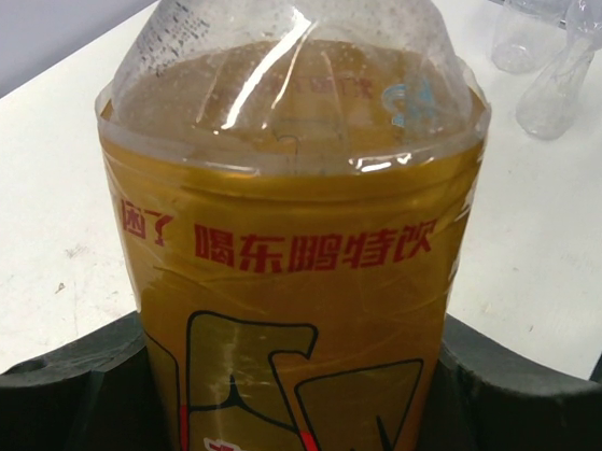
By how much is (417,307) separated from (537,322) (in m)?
0.39

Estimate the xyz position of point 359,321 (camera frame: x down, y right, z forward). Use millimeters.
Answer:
(14, 9, 69)

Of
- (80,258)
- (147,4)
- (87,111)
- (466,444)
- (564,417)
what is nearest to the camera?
(564,417)

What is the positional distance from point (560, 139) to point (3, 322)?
596 mm

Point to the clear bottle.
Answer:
[569,66]

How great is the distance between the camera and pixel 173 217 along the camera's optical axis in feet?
0.21

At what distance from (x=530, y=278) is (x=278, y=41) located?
16.68 inches

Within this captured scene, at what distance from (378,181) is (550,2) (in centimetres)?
57.2

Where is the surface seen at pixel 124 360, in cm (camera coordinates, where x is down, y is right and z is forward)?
(2.3, -3.0, 8.1)

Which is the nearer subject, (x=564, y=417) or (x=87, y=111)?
(x=564, y=417)

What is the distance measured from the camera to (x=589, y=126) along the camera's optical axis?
1.698 ft

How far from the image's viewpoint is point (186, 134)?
0.204 feet

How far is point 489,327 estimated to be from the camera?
401 mm

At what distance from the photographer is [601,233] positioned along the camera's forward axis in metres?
0.44

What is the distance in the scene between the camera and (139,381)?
0.09 m

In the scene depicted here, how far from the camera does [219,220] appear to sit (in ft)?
0.20

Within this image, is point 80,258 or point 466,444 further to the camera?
point 80,258

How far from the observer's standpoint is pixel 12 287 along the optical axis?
447mm
